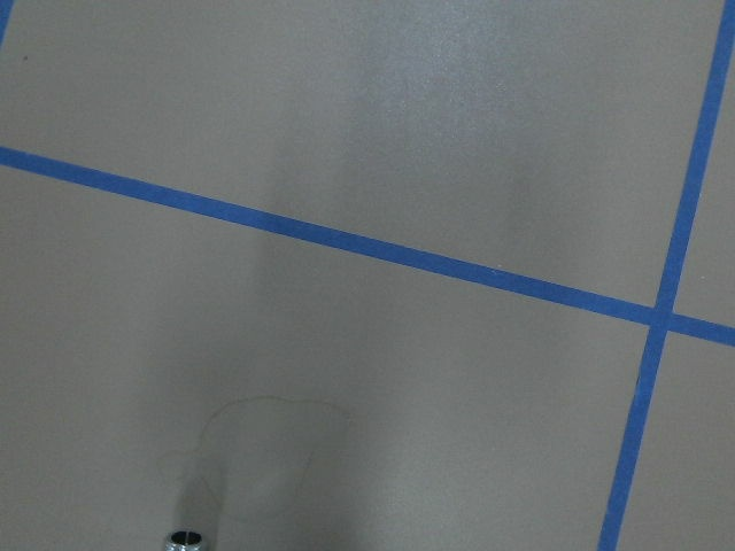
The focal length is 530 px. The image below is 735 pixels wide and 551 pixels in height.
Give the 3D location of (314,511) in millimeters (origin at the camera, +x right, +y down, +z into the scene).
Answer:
(-30, 131, 292)

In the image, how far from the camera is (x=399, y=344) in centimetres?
29.5

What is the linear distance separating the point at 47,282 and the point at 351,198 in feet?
0.575

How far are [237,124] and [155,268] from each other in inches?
3.62

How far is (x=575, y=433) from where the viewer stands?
295 mm

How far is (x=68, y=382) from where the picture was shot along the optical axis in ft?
0.958

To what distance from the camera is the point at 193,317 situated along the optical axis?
0.964 ft

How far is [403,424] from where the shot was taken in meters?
0.294

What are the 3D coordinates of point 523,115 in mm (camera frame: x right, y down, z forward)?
(87, -89, 298)

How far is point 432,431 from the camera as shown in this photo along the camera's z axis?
29.4 cm

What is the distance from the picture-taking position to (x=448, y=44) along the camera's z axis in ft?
0.980

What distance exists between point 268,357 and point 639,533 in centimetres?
22.8

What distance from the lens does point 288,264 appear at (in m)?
0.295

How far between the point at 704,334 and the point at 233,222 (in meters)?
0.271

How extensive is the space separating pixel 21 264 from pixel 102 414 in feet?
0.312

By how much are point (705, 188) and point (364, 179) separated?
0.632ft

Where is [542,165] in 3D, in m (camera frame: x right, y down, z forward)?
(0.098, -0.061, 0.298)

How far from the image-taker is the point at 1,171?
0.965 feet
